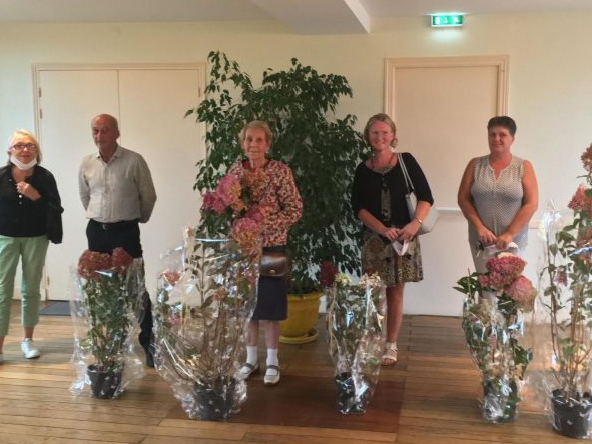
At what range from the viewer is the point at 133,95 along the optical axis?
4454 mm

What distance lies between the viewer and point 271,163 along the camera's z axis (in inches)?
114

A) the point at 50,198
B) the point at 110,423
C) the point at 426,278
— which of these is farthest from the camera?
the point at 426,278

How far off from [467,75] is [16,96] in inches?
140

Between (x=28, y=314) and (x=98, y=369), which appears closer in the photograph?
(x=98, y=369)

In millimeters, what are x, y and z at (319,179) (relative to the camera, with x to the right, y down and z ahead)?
(149, -274, 3571)

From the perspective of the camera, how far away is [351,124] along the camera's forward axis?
385 centimetres

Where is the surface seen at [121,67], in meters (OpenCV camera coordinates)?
(-1.37, -1.22, 4.44)

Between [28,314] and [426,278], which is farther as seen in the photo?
[426,278]

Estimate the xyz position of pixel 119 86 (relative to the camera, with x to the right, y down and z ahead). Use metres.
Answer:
(-1.39, -1.08, 4.46)

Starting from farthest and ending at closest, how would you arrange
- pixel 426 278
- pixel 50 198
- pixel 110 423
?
pixel 426 278 > pixel 50 198 > pixel 110 423

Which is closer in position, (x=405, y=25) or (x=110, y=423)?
(x=110, y=423)

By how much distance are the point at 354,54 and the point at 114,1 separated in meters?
1.70

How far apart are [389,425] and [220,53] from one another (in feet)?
9.16

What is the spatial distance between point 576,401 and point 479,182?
120 cm

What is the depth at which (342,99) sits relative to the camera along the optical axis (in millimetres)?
4158

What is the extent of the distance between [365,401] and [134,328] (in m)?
1.22

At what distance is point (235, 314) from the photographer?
2.60 meters

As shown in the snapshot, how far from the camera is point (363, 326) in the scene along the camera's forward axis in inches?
102

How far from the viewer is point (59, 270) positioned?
15.7 ft

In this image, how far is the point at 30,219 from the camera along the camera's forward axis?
3397 mm

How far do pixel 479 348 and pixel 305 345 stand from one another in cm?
146

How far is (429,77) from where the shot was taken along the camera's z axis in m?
4.03
